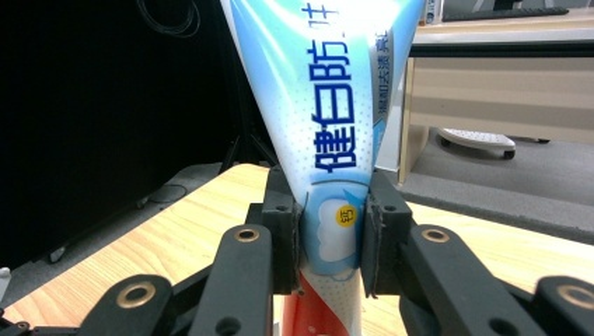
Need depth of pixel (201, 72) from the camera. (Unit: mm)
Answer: around 1491mm
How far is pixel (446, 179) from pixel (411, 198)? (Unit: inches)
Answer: around 10in
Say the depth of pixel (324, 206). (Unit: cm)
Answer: around 8cm
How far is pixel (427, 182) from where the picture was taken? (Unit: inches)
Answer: around 62in
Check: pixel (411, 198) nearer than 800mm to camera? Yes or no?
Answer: no
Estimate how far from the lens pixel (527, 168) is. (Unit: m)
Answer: around 1.61m
